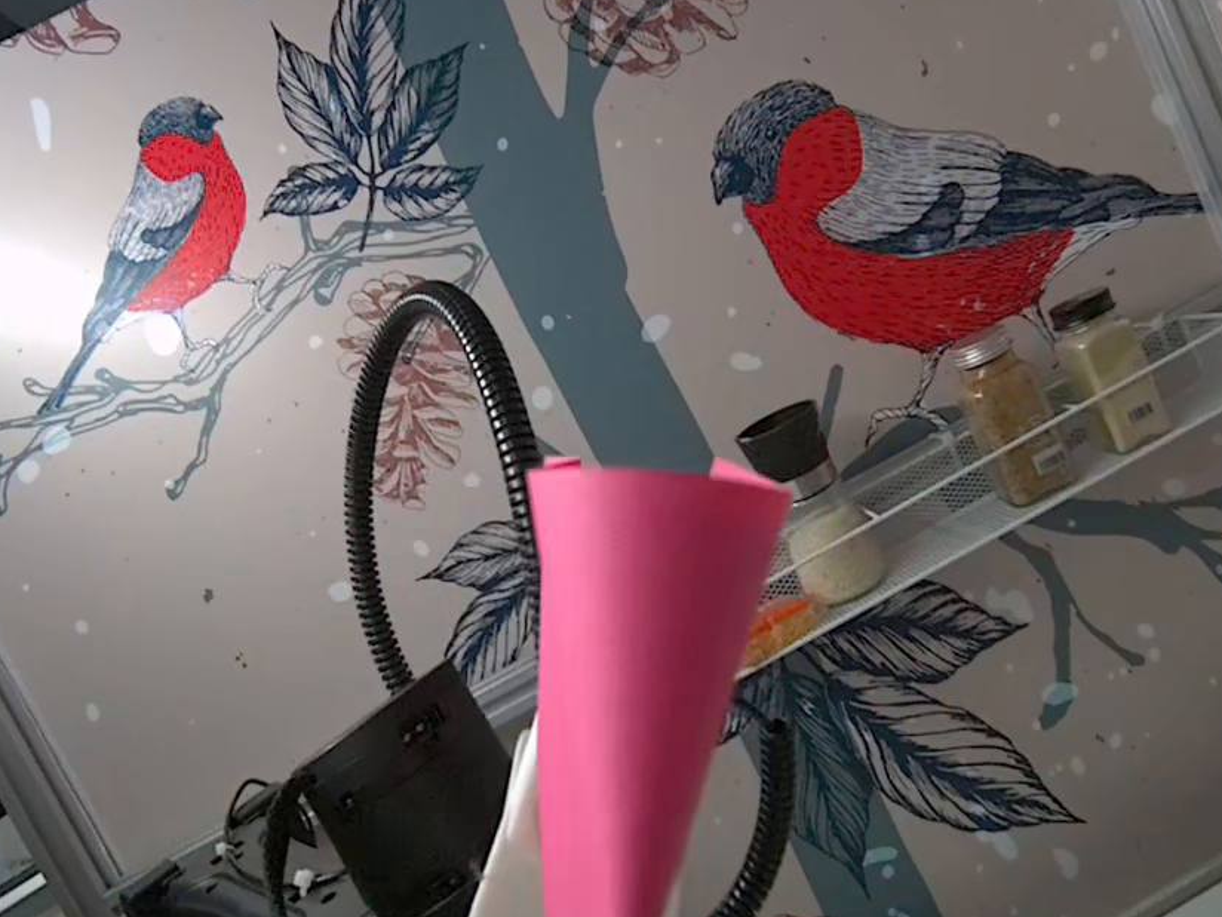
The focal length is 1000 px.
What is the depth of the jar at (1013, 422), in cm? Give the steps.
Physical span ≈ 11.6 cm
Edge pixels: (973, 336), (1047, 494)
Span in pixels = √((1047 - 973)² + (494 - 336)²) = 174 px
Depth = focal length × physical span / span in pixels = 1000 × 11.6 / 174 = 66.7 cm
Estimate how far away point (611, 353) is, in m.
0.778
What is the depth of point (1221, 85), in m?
0.776
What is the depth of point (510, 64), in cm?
75.8
